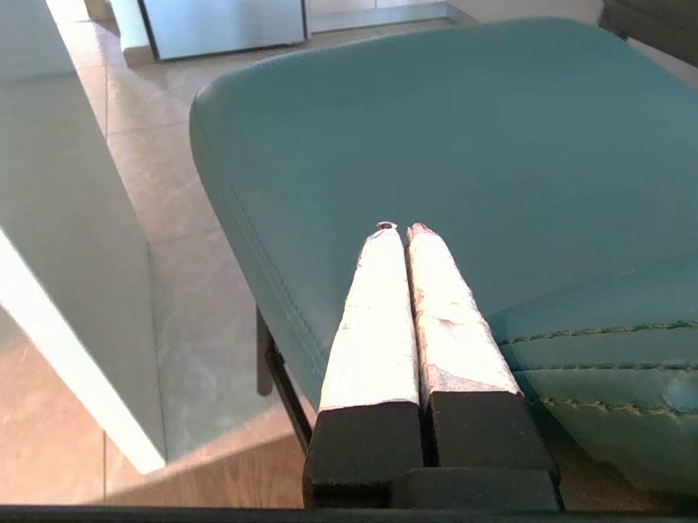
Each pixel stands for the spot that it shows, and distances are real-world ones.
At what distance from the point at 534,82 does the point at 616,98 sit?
7.1 centimetres

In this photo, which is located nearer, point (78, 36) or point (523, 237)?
point (523, 237)

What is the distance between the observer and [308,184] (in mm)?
314

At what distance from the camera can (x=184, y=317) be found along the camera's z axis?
1.042 metres

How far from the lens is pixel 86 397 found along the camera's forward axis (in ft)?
2.049

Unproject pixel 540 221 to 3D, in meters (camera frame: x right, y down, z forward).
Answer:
(0.125, -0.026, 0.300)

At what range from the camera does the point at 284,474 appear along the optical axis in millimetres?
802

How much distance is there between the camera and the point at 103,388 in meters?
0.632

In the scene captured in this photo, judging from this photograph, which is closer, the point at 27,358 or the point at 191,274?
the point at 27,358

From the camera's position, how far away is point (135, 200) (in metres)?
1.334

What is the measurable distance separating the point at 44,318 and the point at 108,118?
1.363 meters

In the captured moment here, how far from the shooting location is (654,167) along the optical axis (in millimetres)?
340

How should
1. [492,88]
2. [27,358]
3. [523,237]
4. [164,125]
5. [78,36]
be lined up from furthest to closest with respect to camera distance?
[78,36]
[164,125]
[27,358]
[492,88]
[523,237]

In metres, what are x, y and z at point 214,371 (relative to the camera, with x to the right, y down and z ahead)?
(-0.267, 0.221, 0.944)

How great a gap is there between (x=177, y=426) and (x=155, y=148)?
3.236 ft

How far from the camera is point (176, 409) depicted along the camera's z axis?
887mm

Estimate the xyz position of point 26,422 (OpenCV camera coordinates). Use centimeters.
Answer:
(-59.7, 29.9, 87.4)

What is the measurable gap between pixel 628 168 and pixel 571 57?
0.157 metres

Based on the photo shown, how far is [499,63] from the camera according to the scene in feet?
1.365

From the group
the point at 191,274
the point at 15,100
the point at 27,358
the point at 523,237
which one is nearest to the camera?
the point at 523,237

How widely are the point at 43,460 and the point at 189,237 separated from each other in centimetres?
58.7

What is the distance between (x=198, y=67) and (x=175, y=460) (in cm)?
165.2

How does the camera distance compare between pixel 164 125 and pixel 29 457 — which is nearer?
pixel 29 457
